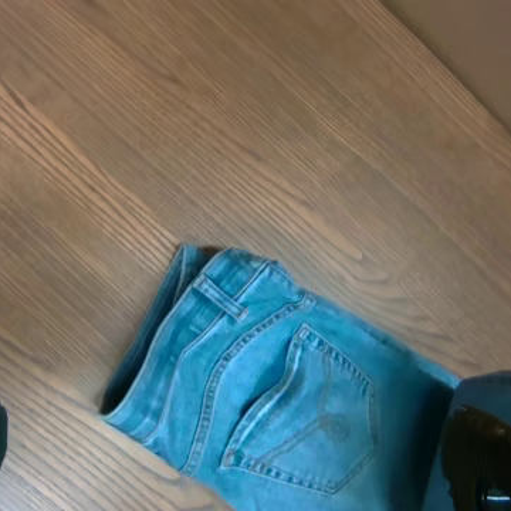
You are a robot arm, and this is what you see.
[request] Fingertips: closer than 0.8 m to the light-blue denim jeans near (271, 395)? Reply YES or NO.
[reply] YES
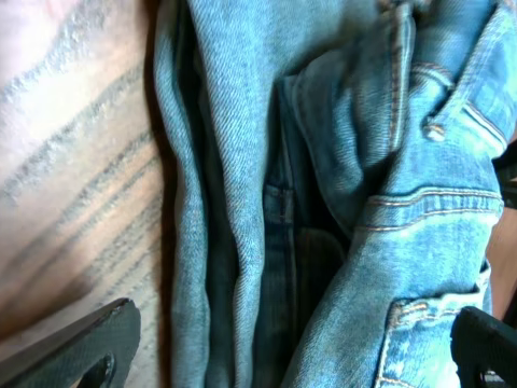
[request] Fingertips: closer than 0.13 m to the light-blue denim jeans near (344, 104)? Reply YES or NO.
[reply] YES
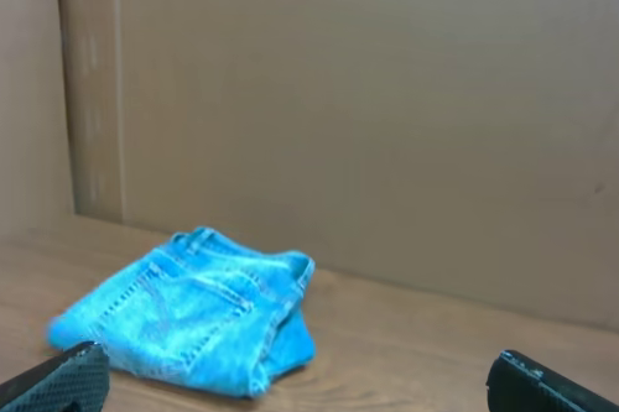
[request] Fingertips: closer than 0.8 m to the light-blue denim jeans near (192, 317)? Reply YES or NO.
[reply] YES
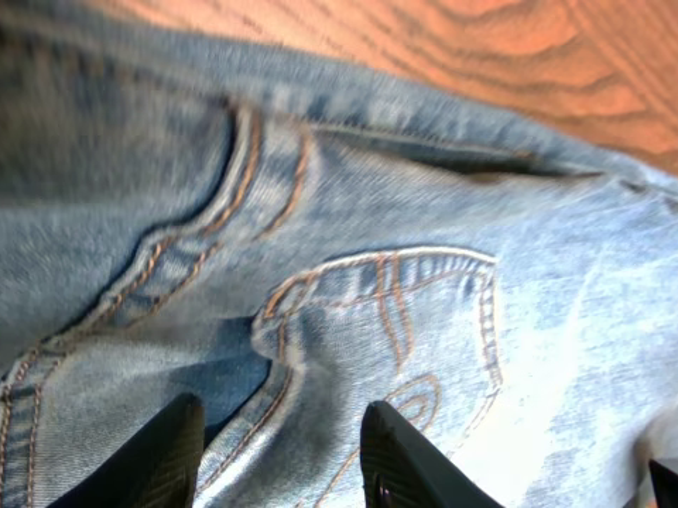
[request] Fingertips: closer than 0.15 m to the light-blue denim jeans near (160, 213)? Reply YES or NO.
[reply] YES
